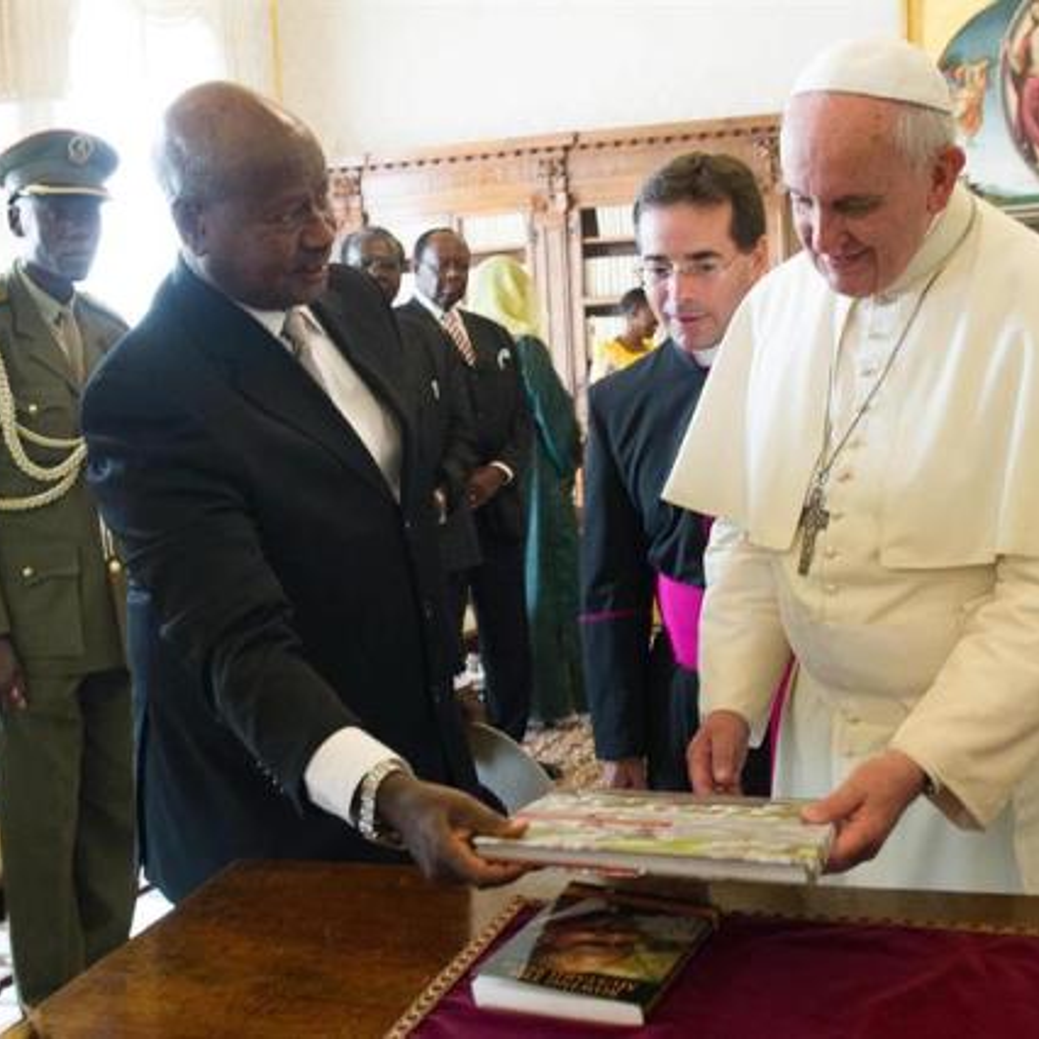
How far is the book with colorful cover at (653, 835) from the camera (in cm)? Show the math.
Edges: (475, 837), (827, 860)
True size ~ 32.0 cm
Size in pixels = sqrt((827 - 475)**2 + (860 - 837)**2) = 353 px
Focal length ~ 1430 px
Depth = focal length * true size / size in pixels = 1430 * 32.0 / 353 = 129.6 cm
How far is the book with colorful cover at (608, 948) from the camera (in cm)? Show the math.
Edges: (472, 998), (713, 911)
True size ~ 24.5 cm
Size in pixels = sqrt((713 - 472)**2 + (998 - 911)**2) = 256 px
Depth = focal length * true size / size in pixels = 1430 * 24.5 / 256 = 136.9 cm
